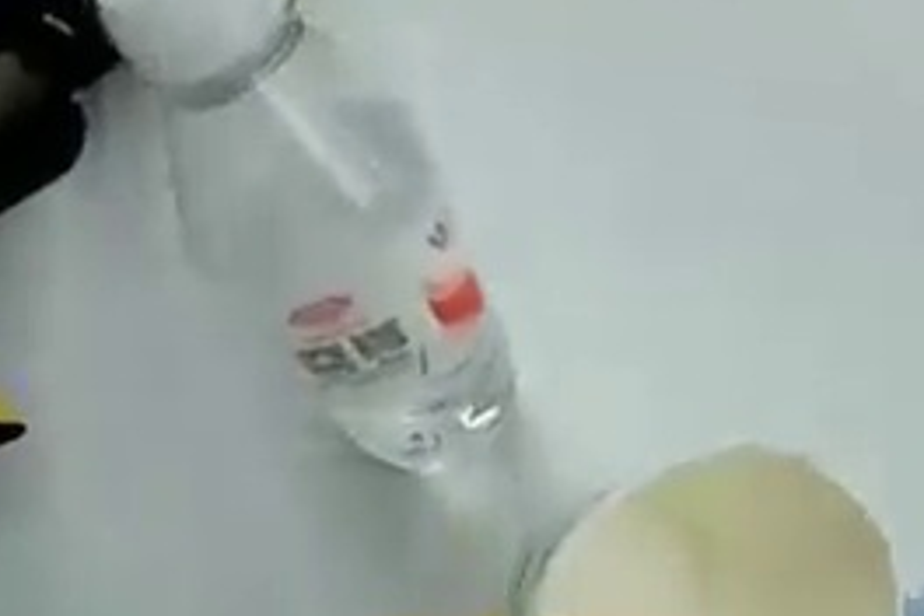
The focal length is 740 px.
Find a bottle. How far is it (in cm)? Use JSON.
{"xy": [309, 194], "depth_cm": 13.2}
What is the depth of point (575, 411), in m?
0.239
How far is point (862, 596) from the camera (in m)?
0.113
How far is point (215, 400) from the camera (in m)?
0.270
